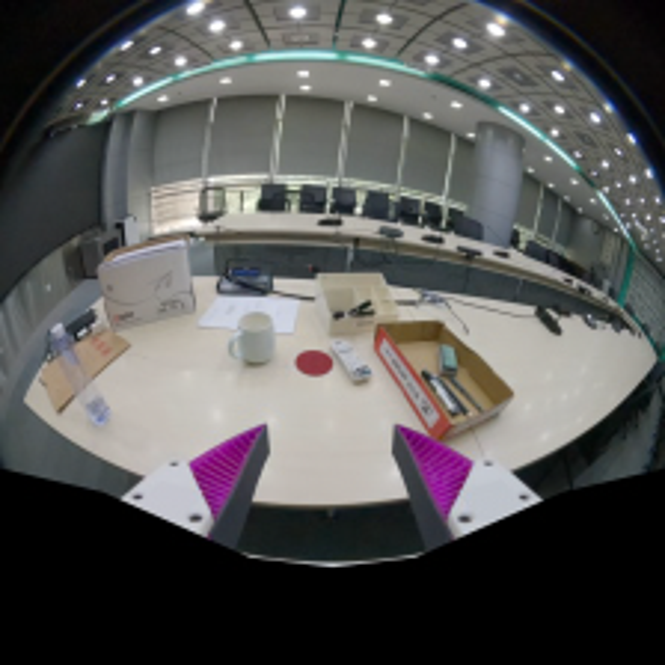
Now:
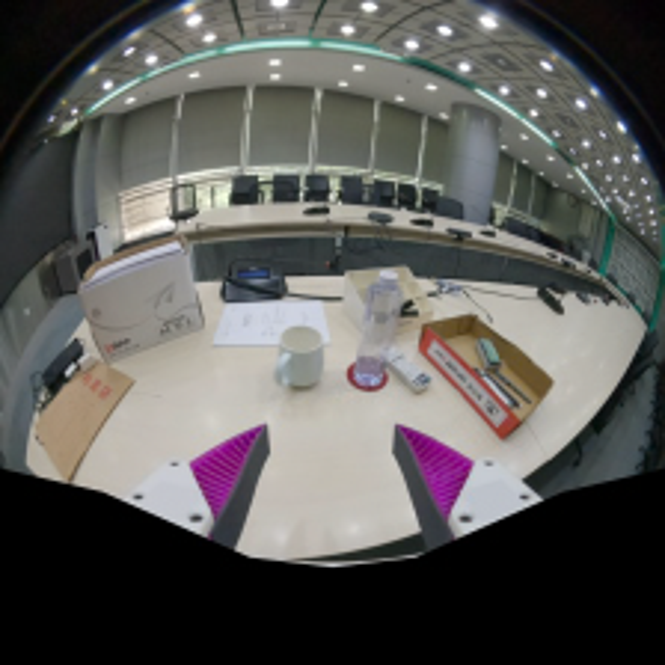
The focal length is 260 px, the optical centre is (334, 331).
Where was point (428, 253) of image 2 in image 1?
[438, 270]
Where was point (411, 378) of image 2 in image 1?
[351, 369]
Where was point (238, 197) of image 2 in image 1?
[264, 203]
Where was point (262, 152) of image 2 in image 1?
[292, 162]
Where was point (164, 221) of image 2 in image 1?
[193, 220]
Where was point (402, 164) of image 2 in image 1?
[429, 182]
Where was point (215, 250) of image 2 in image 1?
[234, 252]
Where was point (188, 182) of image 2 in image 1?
[218, 185]
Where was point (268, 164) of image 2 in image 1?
[297, 174]
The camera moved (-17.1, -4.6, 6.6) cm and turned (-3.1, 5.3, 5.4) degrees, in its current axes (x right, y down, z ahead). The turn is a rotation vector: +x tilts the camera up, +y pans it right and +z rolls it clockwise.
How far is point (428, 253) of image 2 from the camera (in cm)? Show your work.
Match in image 1: (438, 270)
Lens distortion: too large to triangulate
Depth by eye ≈ 214.1 cm
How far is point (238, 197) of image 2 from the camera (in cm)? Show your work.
Match in image 1: (264, 203)
Lens distortion: too large to triangulate
Depth by eye ≈ 375.5 cm
